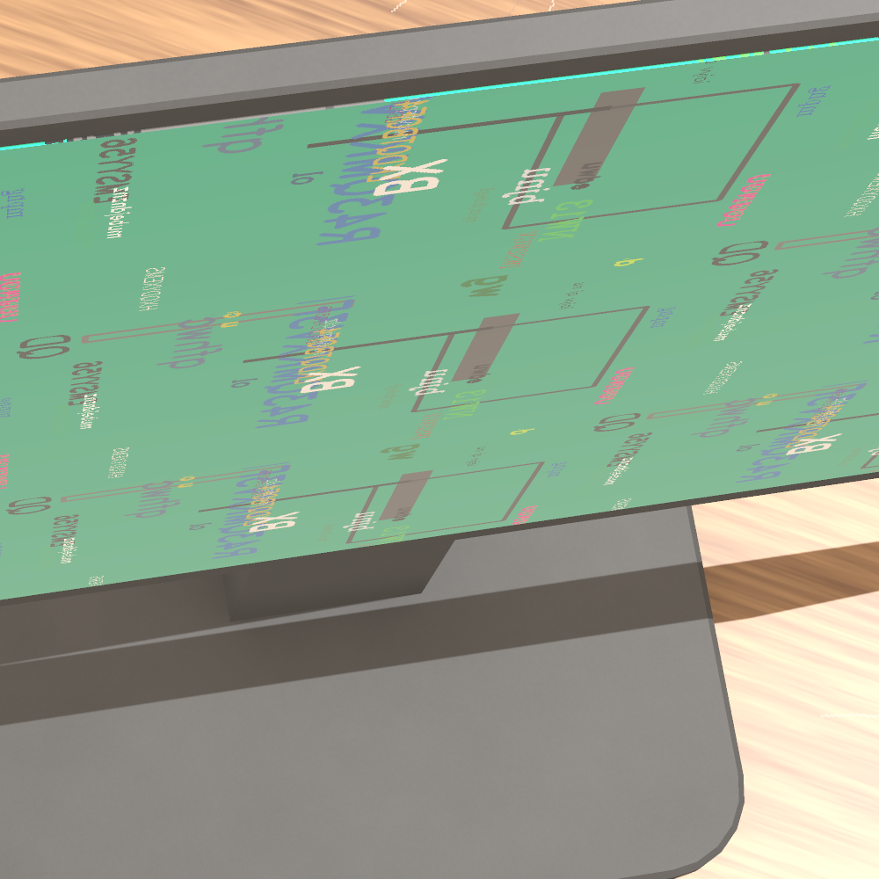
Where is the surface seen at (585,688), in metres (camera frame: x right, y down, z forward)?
(0.041, 0.071, 1.037)

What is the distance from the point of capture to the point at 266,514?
844 mm

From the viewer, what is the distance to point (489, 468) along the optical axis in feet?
2.75

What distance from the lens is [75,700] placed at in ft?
3.34

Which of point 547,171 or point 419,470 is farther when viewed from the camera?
point 419,470

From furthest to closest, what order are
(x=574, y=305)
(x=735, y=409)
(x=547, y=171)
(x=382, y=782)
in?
(x=382, y=782) → (x=735, y=409) → (x=574, y=305) → (x=547, y=171)

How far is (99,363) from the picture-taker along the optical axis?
684 mm

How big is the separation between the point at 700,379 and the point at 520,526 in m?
0.14

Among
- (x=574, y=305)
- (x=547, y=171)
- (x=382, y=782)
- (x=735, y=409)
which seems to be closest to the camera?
(x=547, y=171)

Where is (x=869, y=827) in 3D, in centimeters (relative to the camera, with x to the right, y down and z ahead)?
(12.3, 11.1, 104.8)

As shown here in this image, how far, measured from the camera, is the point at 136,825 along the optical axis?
101.1cm

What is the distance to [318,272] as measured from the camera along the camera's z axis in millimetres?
649

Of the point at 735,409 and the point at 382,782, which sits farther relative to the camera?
the point at 382,782

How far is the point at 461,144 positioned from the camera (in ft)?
1.93

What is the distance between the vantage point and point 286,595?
1.00m

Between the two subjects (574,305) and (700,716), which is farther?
(700,716)

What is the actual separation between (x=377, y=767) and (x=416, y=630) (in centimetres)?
4.1

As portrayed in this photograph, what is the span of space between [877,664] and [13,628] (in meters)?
0.25

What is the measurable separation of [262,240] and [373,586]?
15.70 inches

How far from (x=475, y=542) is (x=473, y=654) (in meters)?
0.03

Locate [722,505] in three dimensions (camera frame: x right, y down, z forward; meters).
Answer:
(0.083, 0.019, 1.065)

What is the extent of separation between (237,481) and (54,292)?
178 millimetres

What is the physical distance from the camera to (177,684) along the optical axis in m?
1.02
